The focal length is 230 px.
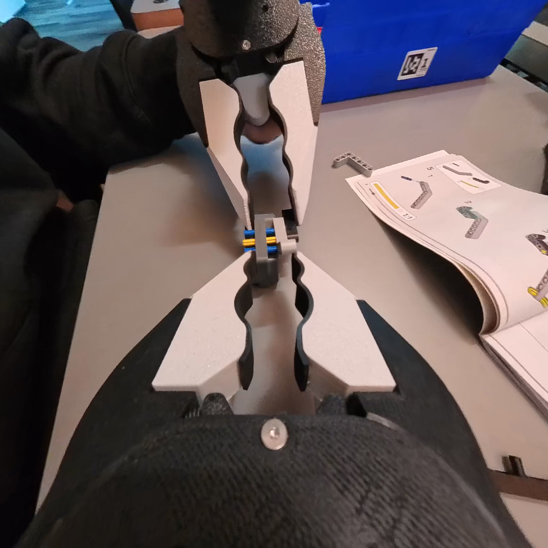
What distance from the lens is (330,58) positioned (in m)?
0.272

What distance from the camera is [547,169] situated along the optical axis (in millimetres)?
232

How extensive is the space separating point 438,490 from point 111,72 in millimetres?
343

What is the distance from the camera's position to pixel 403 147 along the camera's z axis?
267 mm

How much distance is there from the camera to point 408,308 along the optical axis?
171 millimetres

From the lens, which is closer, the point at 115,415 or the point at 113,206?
the point at 115,415

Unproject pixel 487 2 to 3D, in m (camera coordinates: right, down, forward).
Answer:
(0.238, -0.303, 0.257)

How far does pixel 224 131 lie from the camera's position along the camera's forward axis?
0.506 feet

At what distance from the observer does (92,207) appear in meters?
0.254

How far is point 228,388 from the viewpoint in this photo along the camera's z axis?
0.071 metres

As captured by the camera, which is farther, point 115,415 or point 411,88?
point 411,88

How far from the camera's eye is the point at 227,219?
22.3 centimetres

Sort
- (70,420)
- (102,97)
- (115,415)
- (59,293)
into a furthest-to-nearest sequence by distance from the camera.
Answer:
1. (102,97)
2. (59,293)
3. (70,420)
4. (115,415)

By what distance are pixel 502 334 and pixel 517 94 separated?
37.1 centimetres

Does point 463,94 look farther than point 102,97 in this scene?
Yes

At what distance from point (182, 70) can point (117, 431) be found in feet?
0.647

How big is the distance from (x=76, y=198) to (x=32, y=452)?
0.290 m

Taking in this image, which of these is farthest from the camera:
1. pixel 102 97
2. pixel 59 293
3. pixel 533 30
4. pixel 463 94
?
pixel 533 30

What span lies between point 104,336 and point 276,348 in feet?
0.419

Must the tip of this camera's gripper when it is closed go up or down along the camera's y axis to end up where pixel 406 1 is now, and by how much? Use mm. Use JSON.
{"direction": "up", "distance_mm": 271}

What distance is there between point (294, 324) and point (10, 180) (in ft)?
0.835

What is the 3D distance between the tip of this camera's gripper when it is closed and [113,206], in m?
0.194

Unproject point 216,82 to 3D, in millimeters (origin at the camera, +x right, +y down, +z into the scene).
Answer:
(-38, -126, 151)

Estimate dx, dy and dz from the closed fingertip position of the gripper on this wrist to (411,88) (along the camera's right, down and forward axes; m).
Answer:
(0.197, -0.251, 0.176)

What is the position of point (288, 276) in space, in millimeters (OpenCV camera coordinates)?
(12, 2, 189)

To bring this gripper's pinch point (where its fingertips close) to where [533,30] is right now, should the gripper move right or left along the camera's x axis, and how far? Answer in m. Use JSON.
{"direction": "right", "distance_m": 0.466}

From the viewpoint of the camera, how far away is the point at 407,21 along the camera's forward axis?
25.6cm
